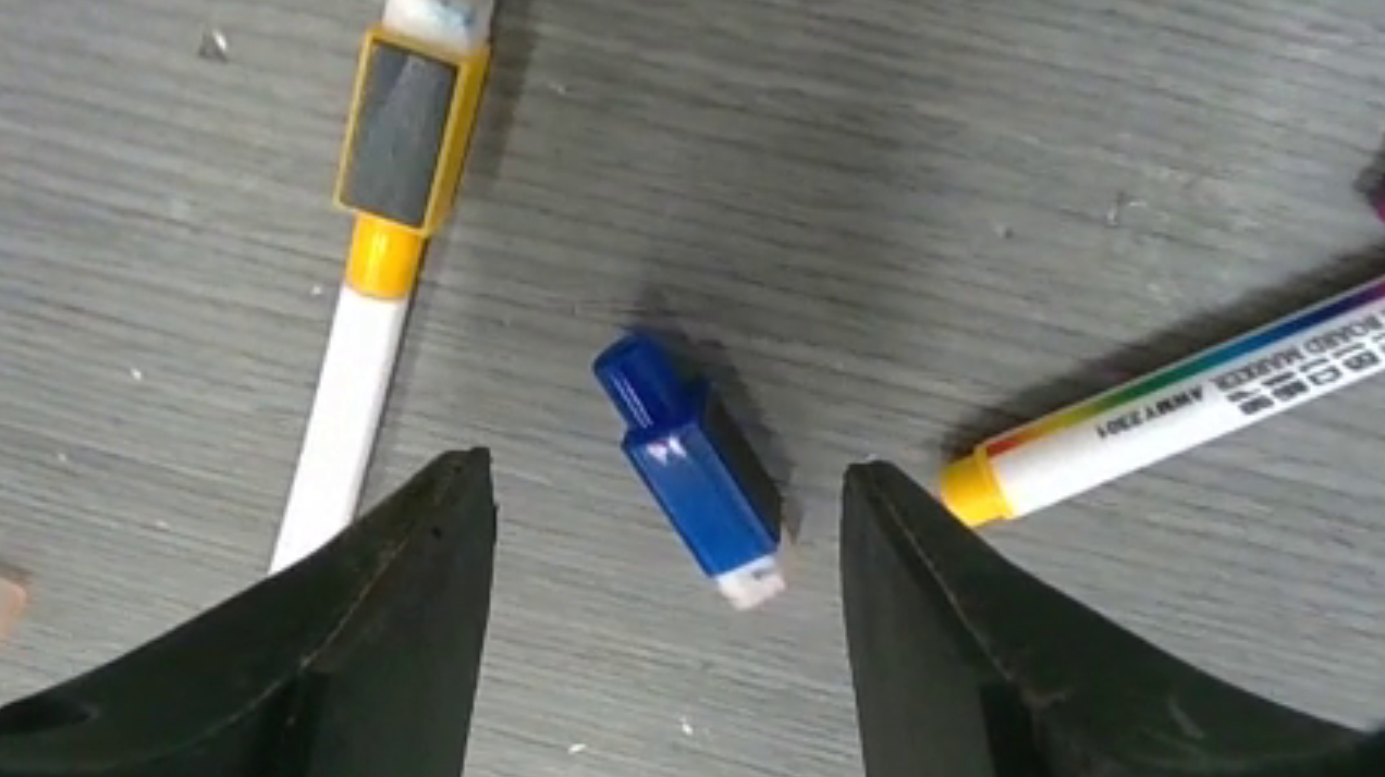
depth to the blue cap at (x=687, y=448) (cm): 16.6
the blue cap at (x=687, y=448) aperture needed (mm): 14
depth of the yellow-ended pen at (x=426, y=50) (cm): 15.1
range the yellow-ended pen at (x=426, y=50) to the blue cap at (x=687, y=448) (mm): 59
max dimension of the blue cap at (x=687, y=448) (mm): 36
